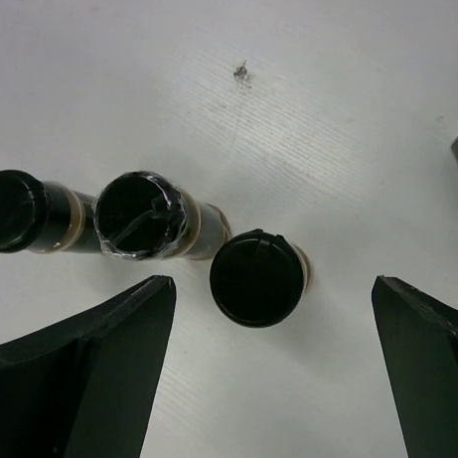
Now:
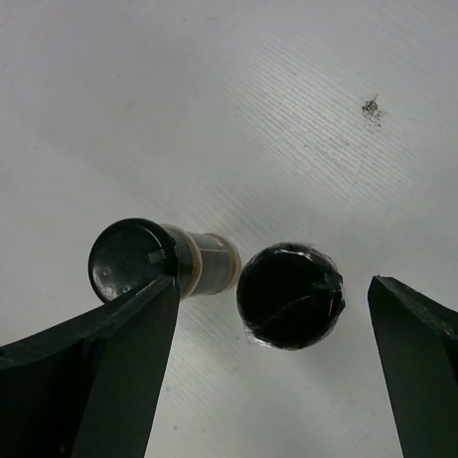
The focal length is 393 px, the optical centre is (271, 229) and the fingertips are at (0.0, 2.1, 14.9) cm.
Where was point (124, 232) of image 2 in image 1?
out of view
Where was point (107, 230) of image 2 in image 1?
out of view
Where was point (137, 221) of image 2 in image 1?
[12, 172]
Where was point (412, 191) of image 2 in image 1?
[283, 141]
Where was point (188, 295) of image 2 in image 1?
[66, 248]
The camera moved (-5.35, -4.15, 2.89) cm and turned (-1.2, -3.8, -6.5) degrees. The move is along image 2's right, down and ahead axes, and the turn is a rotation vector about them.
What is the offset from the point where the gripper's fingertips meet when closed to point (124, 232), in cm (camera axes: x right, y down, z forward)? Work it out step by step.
In image 1: out of view, so can't triangulate
Estimated depth ≈ 16.4 cm
Right of the camera = (x − centre x) × depth ÷ focal length = (124 − 271) × 16.4 ÷ 393 = -6.1 cm
Down from the camera = (y − centre y) × depth ÷ focal length = (232 − 229) × 16.4 ÷ 393 = 0.1 cm
From the fingertips = (right, down, depth) − fingertips = (-6.1, 0.1, 16.4) − (0.0, 2.1, 14.9) = (-6.1, -2.0, 1.5) cm
Is that point where the fingertips would close? no
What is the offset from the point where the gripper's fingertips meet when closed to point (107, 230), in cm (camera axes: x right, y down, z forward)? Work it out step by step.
In image 1: out of view, so can't triangulate
Estimated depth ≈ 16.6 cm
Right of the camera = (x − centre x) × depth ÷ focal length = (107 − 271) × 16.6 ÷ 393 = -6.9 cm
Down from the camera = (y − centre y) × depth ÷ focal length = (230 − 229) × 16.6 ÷ 393 = 0.0 cm
From the fingertips = (right, down, depth) − fingertips = (-6.9, 0.0, 16.6) − (0.0, 2.1, 14.9) = (-6.9, -2.1, 1.7) cm
Is that point where the fingertips would close? no
